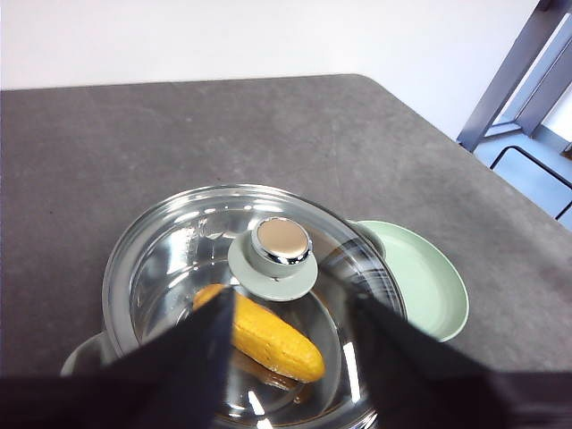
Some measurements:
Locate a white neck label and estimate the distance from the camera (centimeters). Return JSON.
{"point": null, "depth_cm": null}

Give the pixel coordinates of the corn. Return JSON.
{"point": [269, 335]}

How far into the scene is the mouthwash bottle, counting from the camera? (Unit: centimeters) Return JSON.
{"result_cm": null}

